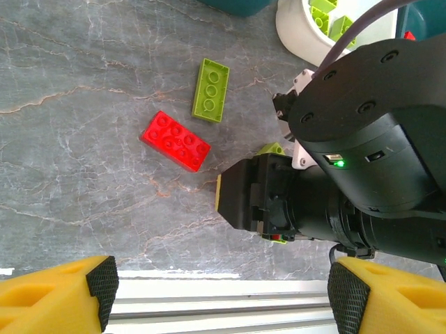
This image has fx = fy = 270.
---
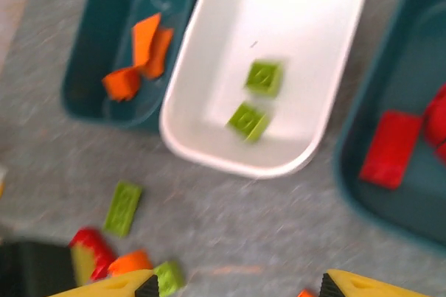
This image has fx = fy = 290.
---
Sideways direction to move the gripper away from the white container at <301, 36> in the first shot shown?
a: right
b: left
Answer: b
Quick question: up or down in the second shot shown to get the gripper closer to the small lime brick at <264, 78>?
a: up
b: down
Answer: a
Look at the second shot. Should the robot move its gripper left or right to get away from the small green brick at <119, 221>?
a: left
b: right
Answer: b
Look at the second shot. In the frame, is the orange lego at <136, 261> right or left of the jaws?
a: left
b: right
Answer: a
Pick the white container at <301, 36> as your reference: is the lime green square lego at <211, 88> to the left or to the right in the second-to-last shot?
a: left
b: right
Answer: a
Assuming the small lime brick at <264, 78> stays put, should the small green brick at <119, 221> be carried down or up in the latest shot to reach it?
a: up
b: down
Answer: a
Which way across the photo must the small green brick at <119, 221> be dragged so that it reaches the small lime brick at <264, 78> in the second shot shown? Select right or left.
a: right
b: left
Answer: a
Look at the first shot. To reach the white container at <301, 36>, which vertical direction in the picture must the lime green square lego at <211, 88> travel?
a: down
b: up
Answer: b
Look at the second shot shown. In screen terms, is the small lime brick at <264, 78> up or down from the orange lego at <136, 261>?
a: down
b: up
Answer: b
